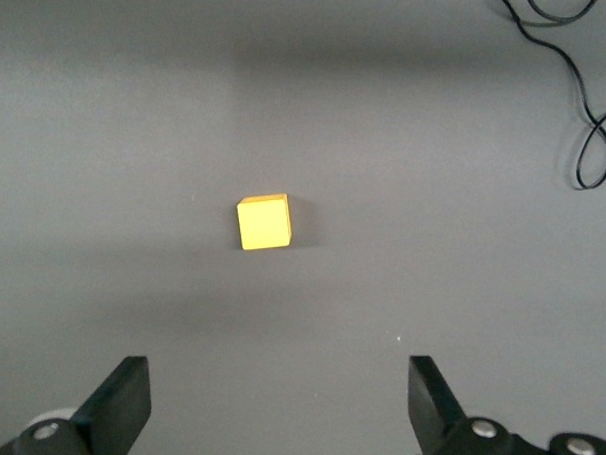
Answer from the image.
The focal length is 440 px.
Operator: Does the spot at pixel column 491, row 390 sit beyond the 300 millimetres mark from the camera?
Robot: yes
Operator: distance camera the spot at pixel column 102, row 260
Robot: about 527 millimetres
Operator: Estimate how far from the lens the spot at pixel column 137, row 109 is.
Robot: about 494 millimetres
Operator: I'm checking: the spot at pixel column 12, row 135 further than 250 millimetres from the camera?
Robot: yes
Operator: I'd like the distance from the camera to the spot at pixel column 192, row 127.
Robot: about 496 millimetres
